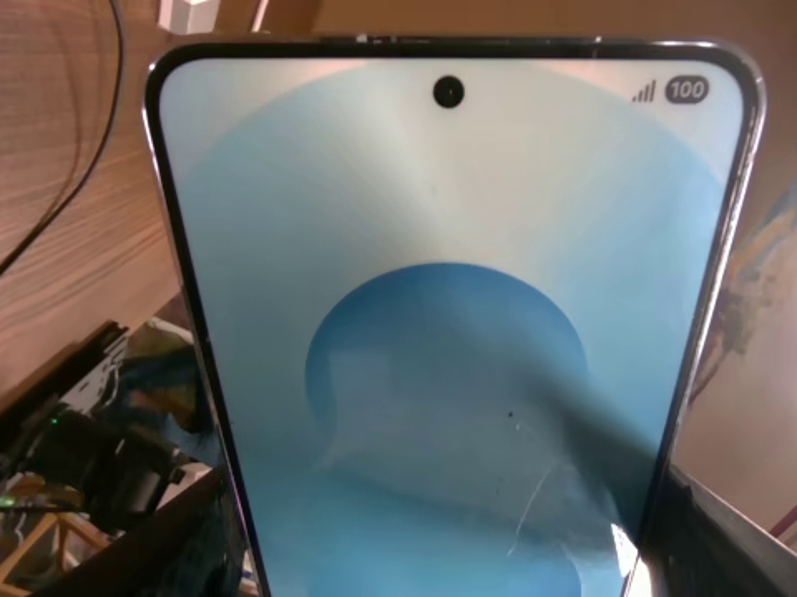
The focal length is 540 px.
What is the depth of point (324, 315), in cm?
7.7
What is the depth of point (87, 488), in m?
0.481
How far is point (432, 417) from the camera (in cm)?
8.4
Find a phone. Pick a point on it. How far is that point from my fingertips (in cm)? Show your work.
Where the fingertips would meet: at (438, 490), depth ~ 9.5 cm
Phone: at (452, 199), depth ~ 6.9 cm
Ahead = object depth - fingertip depth = 6.9 - 9.5 = -2.6 cm
Right of the fingertips ~ 0.2 cm
Down from the fingertips ~ -4.6 cm
Total distance = sqrt(ahead**2 + right**2 + down**2) = sqrt((-2.6)**2 + 0.2**2 + (-4.6)**2) = 5.3 cm
